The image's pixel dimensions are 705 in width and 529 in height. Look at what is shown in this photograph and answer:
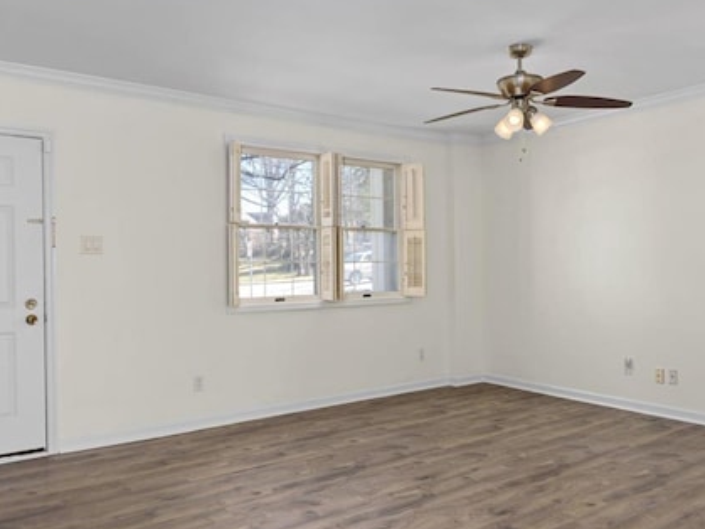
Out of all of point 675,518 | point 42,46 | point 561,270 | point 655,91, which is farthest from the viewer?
point 561,270

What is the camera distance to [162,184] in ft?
16.5

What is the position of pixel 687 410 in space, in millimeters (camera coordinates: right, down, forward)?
(2638, 1149, 4815)

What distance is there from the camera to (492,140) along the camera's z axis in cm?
655

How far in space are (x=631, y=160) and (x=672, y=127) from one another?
0.43 m

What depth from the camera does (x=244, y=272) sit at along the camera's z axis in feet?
17.9

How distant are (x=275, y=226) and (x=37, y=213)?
1.79 m

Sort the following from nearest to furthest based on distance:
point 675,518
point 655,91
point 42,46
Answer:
1. point 675,518
2. point 42,46
3. point 655,91

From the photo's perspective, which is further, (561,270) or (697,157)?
(561,270)

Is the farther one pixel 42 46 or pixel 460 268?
pixel 460 268

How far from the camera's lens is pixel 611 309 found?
5.40 metres

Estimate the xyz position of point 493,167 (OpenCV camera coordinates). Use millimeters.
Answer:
(1484, -1013, 6558)

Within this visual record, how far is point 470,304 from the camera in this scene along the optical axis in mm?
6634

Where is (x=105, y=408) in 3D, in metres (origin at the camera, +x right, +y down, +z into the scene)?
(-1.75, 1.03, 4.77)

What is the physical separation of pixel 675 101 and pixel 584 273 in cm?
165

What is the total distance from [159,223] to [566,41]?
3.19m

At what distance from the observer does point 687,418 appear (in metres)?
4.80

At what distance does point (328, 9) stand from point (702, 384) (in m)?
3.88

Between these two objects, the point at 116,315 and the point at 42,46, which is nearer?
the point at 42,46

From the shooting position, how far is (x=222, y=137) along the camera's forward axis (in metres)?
5.28

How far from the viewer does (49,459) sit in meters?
4.48

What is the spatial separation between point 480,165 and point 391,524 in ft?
14.5

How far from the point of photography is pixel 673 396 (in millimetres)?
4918
